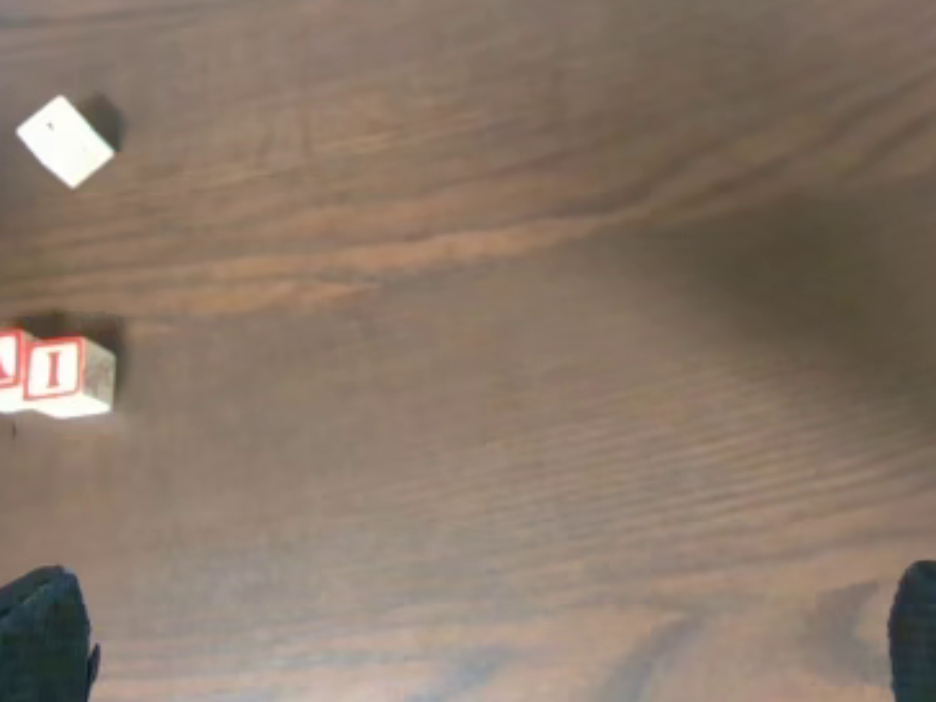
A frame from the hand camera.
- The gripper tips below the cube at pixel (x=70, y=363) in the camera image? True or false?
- True
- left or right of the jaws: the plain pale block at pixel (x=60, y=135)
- Left
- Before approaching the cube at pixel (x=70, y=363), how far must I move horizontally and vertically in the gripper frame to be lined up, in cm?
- Left: 19.3cm, then down: 10.9cm
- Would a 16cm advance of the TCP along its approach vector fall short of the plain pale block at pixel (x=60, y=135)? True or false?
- True
